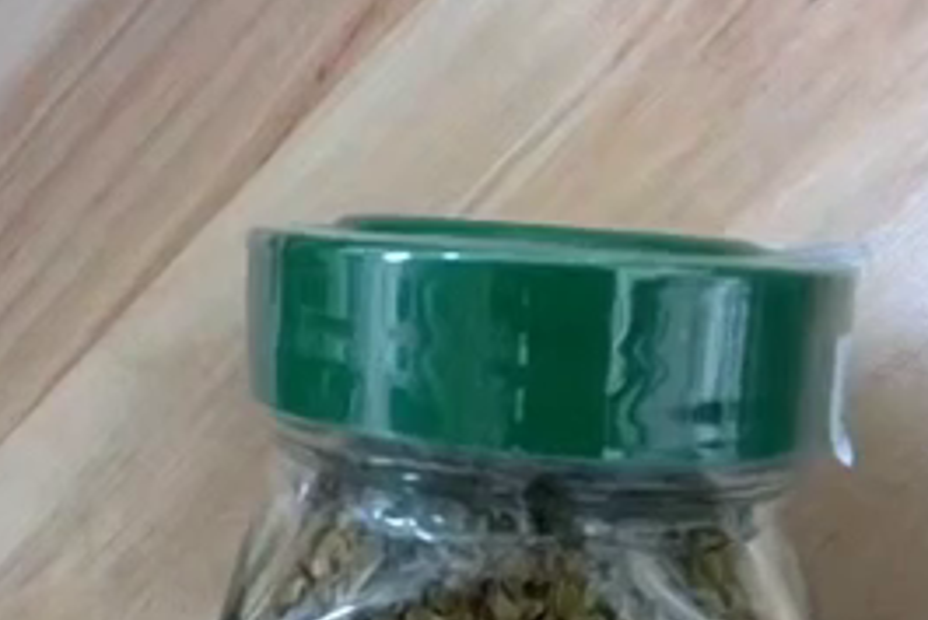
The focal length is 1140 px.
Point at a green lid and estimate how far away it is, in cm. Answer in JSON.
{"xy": [513, 338], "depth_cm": 6.6}
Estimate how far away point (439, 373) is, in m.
0.067
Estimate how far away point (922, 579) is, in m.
0.109
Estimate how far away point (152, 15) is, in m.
0.108
